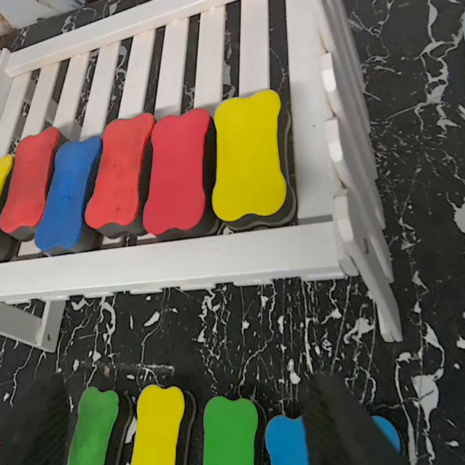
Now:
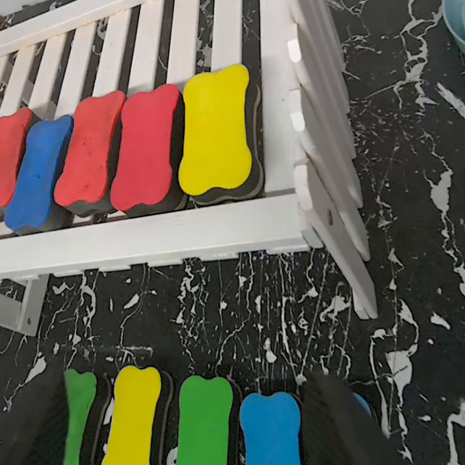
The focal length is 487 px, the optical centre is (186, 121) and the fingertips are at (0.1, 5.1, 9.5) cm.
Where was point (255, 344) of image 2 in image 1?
[278, 365]
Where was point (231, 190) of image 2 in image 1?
[265, 216]
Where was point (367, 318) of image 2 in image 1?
[392, 341]
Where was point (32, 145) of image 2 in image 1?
[61, 166]
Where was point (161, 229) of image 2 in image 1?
[195, 253]
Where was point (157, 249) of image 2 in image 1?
[191, 273]
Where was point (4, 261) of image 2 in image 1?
[34, 281]
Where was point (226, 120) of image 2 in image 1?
[259, 146]
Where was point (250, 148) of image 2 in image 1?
[284, 175]
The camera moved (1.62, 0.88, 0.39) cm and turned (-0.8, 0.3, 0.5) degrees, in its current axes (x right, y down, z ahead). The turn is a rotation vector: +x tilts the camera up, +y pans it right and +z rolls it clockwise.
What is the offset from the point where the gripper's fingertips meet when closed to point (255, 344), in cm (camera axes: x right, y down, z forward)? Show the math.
In image 1: (278, 365)
Lens distortion: small
Without the rotation = (278, 365) rotated by (0.8, -0.3, -0.5) degrees = (277, 356)
Shift in x = 277 - 255 = 22 px
Pixels from centre = 277 - 186 = 91 px
Depth = (focal length × move right - pixels from centre × move ahead) / shift = (487 × 1.62 - 91 × 0.39) / 22 = (788.94 - 35.49) / 22 = 753.45 / 22 = 34.2 cm
Right of the camera ≈ 4.8 cm
Down from the camera ≈ 14.6 cm
Offset = (right, down, depth) - fingertips = (4.8, 14.6, 34.2) - (0.1, 5.1, 9.5) = (4.7, 9.5, 24.7) cm
Between the fingers? no
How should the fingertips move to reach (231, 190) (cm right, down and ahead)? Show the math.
In image 1: (265, 216)
Lens distortion: small
Without the rotation = (265, 216) rotated by (0.8, -0.3, -0.5) degrees = (263, 208)
Shift in x = 263 - 231 = 32 px
Pixels from centre = 263 - 186 = 77 px
Depth = (focal length × move right - pixels from centre × move ahead) / shift = (487 × 1.62 - 77 × 0.39) / 32 = (788.94 - 30.03) / 32 = 758.91 / 32 = 23.7 cm
Right of the camera ≈ 2.2 cm
Down from the camera ≈ 3.1 cm
Offset = (right, down, depth) - fingertips = (2.2, 3.1, 23.7) - (0.1, 5.1, 9.5) = (2.1, -2.0, 14.2) cm
Between the fingers? no
